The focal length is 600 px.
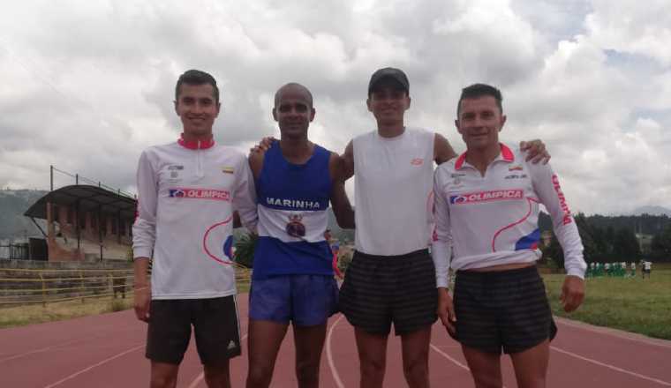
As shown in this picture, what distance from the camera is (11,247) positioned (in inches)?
1216

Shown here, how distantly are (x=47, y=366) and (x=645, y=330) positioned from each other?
29.7 feet

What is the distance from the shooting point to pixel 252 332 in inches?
122

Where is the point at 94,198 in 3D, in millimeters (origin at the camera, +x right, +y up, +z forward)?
(-12690, -255, 31484)

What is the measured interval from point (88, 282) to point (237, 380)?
15485 millimetres

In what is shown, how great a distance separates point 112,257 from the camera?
34.2 metres

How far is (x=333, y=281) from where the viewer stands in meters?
3.27

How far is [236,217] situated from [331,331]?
23.4 ft

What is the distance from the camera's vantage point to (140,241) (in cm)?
296

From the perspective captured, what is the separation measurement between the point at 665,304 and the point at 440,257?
46.2 ft

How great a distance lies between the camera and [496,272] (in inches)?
108

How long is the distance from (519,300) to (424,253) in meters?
0.52

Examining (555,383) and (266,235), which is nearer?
(266,235)

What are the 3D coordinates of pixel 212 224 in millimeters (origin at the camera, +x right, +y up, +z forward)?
(-595, -147, 2895)

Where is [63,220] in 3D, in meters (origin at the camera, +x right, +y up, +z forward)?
(-14.04, -1.39, 30.88)

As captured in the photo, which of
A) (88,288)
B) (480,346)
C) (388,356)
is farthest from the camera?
(88,288)

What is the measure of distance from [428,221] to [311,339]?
0.88 metres

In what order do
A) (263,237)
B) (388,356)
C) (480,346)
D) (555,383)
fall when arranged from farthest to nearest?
(388,356) → (555,383) → (263,237) → (480,346)

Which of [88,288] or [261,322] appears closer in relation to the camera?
[261,322]

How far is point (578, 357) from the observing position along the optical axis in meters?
7.58

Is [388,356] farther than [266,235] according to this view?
Yes

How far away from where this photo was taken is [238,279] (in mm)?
32469

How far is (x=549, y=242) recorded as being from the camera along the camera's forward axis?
5944cm
